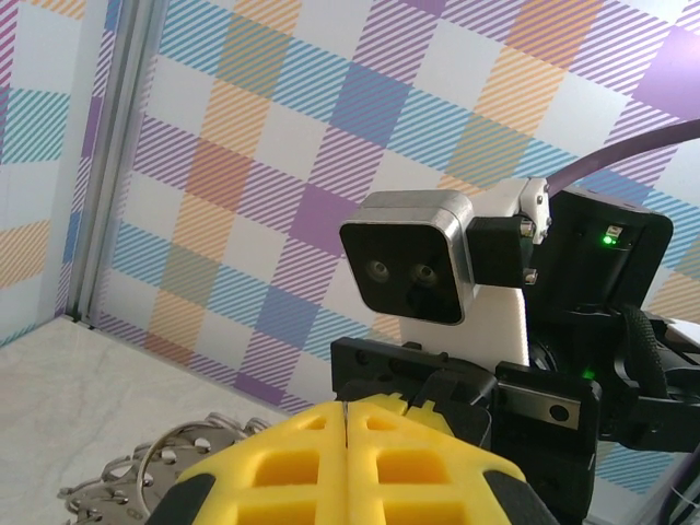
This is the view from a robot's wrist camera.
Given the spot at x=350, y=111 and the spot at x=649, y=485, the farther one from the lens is the spot at x=649, y=485.
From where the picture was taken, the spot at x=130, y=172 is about 66.9 cm away.
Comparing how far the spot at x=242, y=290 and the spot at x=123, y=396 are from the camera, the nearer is the spot at x=123, y=396.
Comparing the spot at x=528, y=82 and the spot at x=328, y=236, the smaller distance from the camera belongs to the spot at x=528, y=82.
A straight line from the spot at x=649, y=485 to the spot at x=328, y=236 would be 66.2 cm long.
